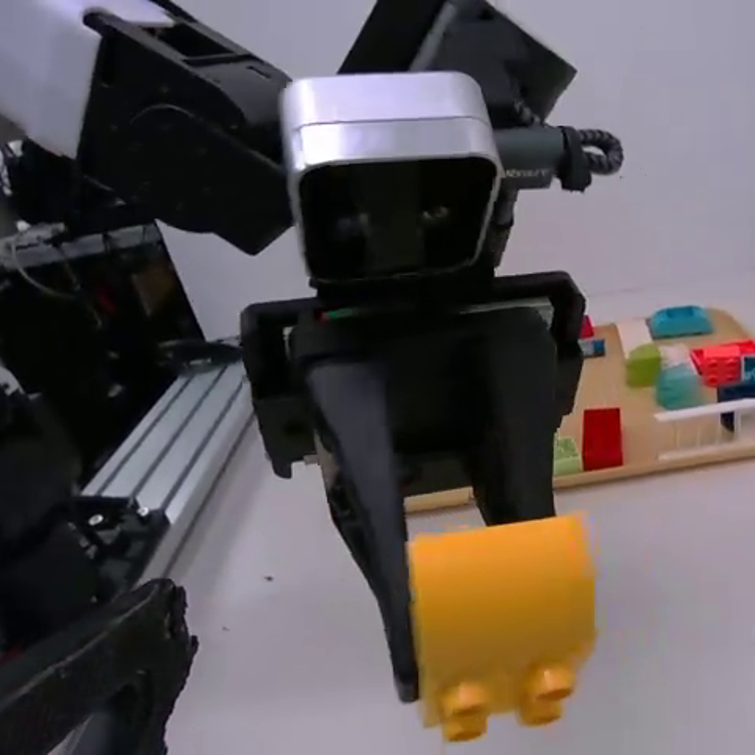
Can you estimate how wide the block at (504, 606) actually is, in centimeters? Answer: 3.2 centimeters, roughly.
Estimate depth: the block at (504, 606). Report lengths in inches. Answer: The depth is 4.1 inches.
